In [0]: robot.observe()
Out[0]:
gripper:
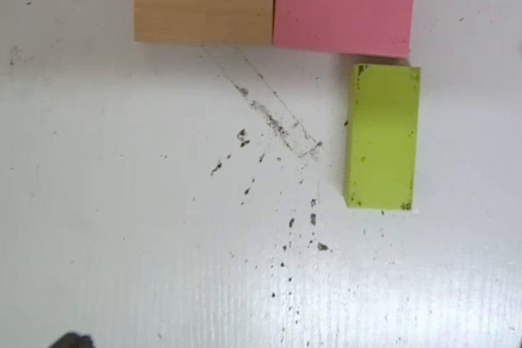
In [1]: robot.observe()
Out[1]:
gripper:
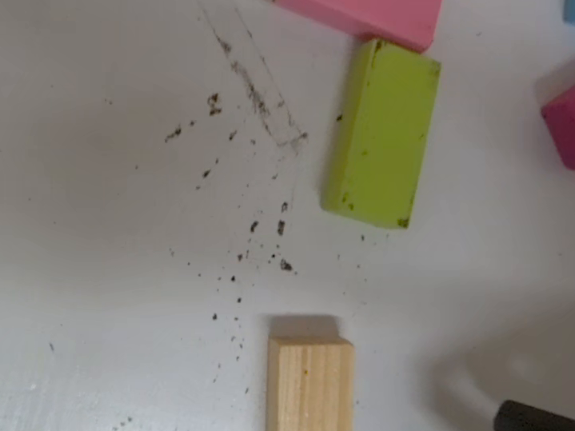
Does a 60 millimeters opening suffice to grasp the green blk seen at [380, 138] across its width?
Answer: yes
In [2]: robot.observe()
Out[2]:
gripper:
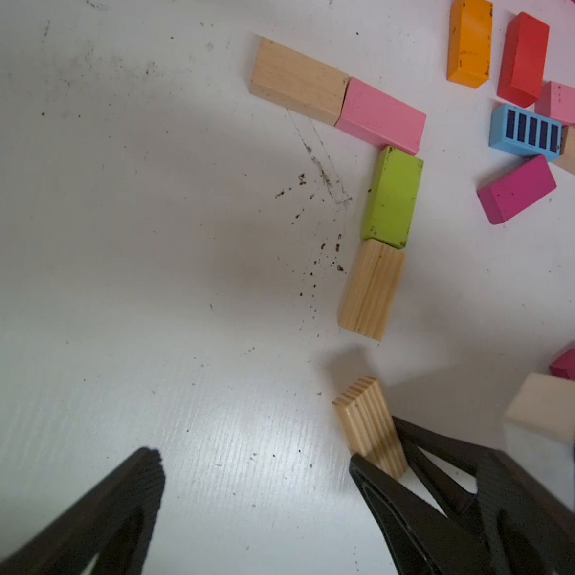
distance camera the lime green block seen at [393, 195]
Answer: about 221 millimeters
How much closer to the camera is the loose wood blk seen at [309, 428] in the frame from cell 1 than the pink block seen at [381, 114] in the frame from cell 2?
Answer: 32 millimeters
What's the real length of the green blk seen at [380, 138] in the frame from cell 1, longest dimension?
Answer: about 61 millimeters
